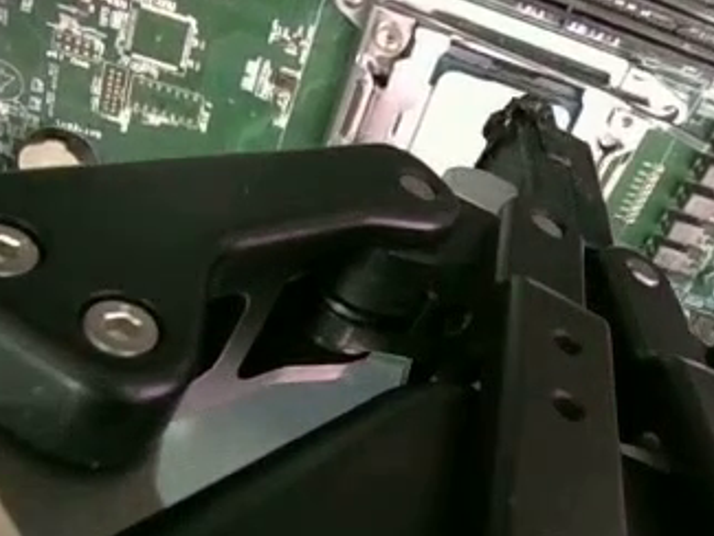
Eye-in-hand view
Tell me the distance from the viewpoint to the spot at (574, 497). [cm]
7.3cm
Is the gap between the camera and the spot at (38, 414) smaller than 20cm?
Yep
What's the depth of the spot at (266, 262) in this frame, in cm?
9.8cm
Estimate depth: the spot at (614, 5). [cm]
22.0cm
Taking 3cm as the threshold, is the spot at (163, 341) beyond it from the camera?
Yep
